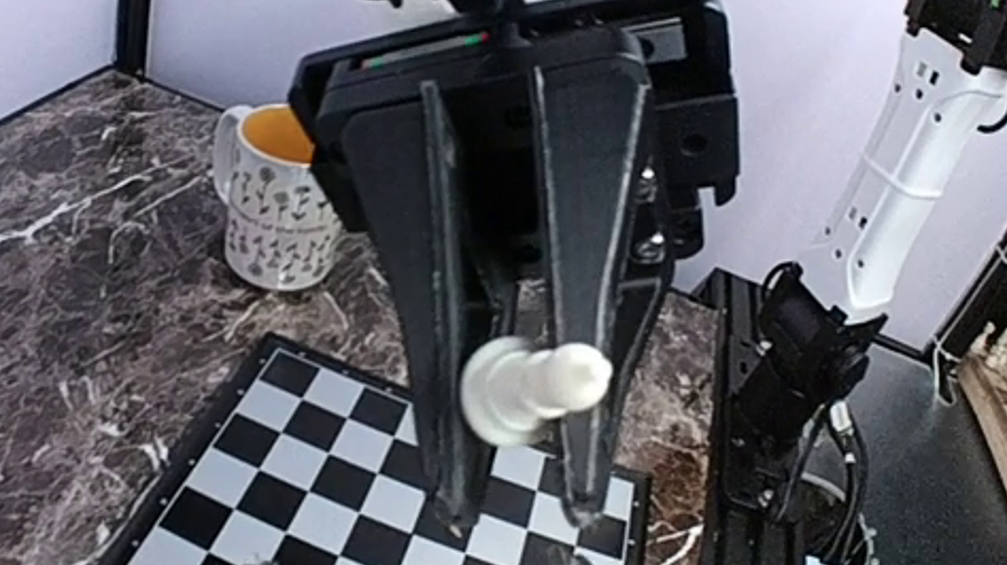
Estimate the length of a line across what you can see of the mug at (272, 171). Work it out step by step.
Actual span ≈ 13.9 cm
Opposite edges: (263, 107), (290, 290)
Span in pixels = √((290 − 263)² + (290 − 107)²) = 185 px
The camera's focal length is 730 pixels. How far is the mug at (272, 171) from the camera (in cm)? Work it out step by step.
Depth = focal length × actual span / span in pixels = 730 × 13.9 / 185 = 54.8 cm
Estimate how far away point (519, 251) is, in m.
0.16
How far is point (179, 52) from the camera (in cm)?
84.8
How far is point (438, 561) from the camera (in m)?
0.37
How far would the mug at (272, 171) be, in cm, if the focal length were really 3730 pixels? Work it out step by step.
Depth = focal length × actual span / span in pixels = 3730 × 13.9 / 185 = 280.3 cm
